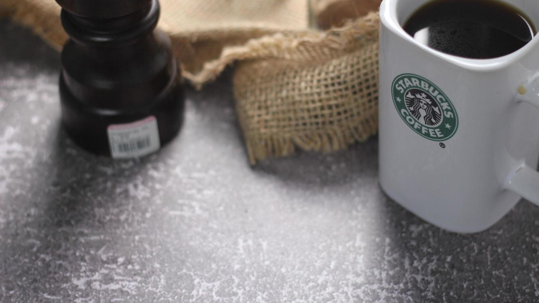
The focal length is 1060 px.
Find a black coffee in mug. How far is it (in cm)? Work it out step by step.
Position in the image: (469, 26)
Endpoints: (405, 21), (534, 31)
Span in the image = √((534 - 405)² + (31 - 21)²) = 129 px
Actual span ≈ 6.1 cm
Depth = focal length · actual span / span in the image = 1060 · 6.1 / 129 = 50.1 cm
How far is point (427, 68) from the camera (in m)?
0.473
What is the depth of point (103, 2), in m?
0.515
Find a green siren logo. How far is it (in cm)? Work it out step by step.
Position in the image: (424, 107)
Endpoints: (395, 77), (452, 136)
Span in the image = √((452 - 395)² + (136 - 77)²) = 82 px
Actual span ≈ 3.8 cm
Depth = focal length · actual span / span in the image = 1060 · 3.8 / 82 = 49.1 cm
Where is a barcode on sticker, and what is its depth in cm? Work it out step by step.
Position in the image: (134, 138)
Endpoints: (109, 144), (158, 132)
Span in the image = √((158 - 109)² + (144 - 132)²) = 50 px
Actual span ≈ 2.8 cm
Depth = focal length · actual span / span in the image = 1060 · 2.8 / 50 = 59.4 cm
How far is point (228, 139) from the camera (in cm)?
61.3
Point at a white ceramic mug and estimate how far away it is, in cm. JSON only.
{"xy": [471, 103], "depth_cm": 47.3}
